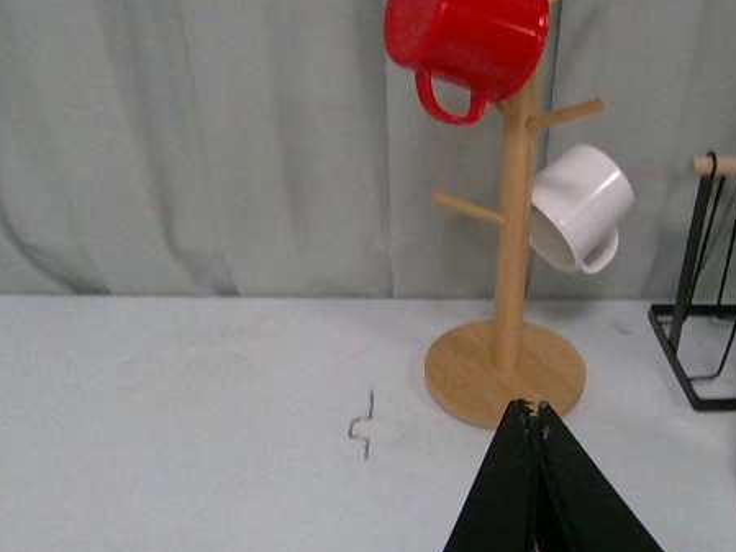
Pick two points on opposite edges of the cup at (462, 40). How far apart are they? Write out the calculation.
True size: about 8.9 cm
Edge pixels: (385, 15), (537, 64)
Size in pixels = sqrt((537 - 385)^2 + (64 - 15)^2) = 160 px
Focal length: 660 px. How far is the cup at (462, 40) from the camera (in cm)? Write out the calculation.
Depth = focal length * true size / size in pixels = 660 * 8.9 / 160 = 36.7 cm
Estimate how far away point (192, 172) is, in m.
0.528
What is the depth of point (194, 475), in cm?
43.0
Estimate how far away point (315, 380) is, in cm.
51.4
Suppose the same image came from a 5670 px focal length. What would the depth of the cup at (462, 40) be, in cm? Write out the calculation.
Depth = focal length * true size / size in pixels = 5670 * 8.9 / 160 = 315.4 cm
